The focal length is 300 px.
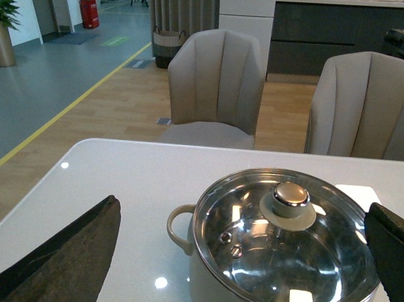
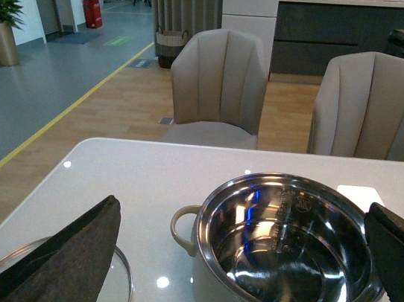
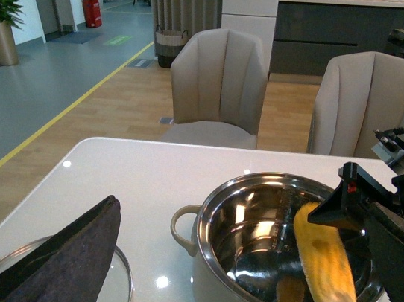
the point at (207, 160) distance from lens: 78cm
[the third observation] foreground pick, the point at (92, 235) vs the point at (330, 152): the point at (92, 235)
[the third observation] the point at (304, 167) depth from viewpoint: 75cm
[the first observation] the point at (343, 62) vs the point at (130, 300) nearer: the point at (130, 300)
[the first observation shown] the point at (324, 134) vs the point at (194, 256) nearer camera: the point at (194, 256)
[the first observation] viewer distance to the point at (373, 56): 109cm
